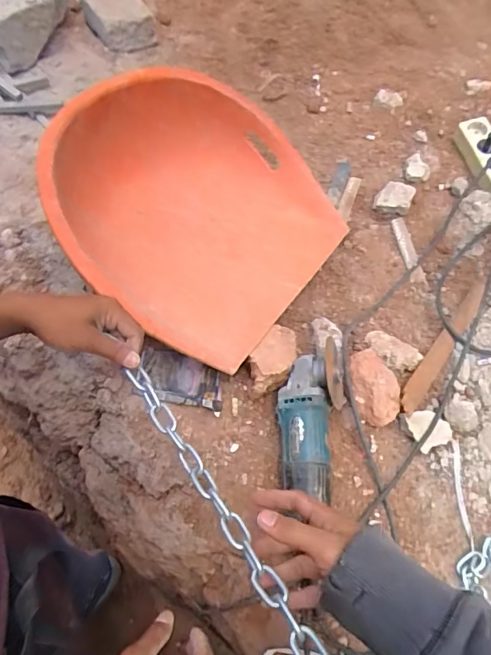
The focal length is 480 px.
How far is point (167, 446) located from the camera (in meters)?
0.651

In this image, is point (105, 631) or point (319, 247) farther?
point (105, 631)

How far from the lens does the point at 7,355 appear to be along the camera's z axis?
0.692 metres

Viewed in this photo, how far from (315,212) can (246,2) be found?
0.612 meters

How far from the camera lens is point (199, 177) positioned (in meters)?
0.858

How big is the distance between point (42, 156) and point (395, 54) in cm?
87.4

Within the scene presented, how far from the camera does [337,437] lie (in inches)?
27.10

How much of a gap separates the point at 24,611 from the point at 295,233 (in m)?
0.646

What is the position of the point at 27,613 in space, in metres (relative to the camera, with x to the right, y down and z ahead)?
(-0.191, 0.250, 0.417)

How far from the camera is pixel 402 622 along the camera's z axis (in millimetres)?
320

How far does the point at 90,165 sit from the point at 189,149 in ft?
0.593

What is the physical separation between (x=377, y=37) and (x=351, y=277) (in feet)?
2.115

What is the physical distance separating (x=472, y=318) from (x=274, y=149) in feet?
1.471

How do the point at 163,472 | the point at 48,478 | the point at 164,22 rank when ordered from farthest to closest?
the point at 48,478, the point at 164,22, the point at 163,472

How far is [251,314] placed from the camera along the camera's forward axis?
0.712m

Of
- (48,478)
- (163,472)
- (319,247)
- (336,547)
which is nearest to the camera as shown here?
(336,547)

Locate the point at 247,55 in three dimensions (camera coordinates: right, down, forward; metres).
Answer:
(0.005, -0.607, 1.066)

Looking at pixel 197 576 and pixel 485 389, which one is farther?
pixel 485 389

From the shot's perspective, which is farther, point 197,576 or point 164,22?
point 164,22

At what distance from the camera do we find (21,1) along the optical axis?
34.25 inches

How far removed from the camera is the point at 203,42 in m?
1.044

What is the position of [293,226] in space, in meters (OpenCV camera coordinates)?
(0.085, -0.177, 0.838)

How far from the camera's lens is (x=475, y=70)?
1058 mm
